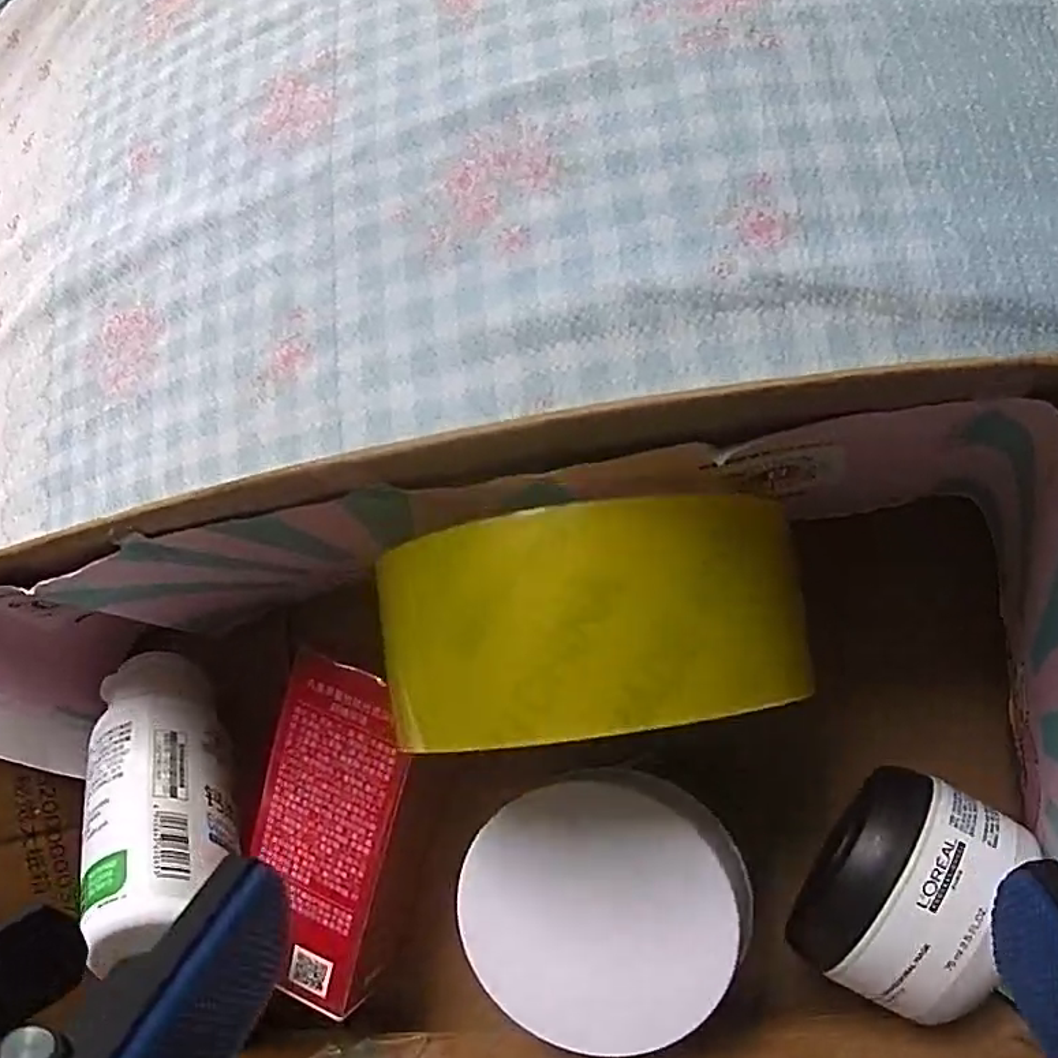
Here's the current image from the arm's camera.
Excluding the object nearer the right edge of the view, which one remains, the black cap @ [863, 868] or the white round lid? The white round lid
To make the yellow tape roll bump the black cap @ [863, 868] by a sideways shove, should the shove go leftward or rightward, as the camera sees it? Rightward
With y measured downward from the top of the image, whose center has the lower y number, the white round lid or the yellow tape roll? The yellow tape roll
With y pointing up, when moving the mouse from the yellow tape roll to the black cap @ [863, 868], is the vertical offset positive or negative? Negative
